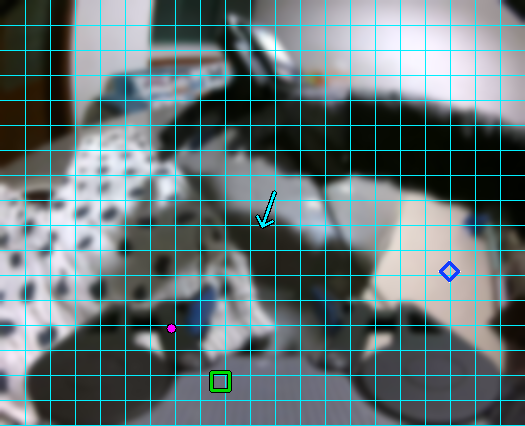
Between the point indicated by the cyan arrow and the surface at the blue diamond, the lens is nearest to the point indicated by the cyan arrow.
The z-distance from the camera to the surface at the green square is 54 mm.
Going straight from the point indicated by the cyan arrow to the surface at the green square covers 195 mm.
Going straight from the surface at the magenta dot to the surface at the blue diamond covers 1780 mm.
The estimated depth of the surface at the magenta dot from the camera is 73 mm.
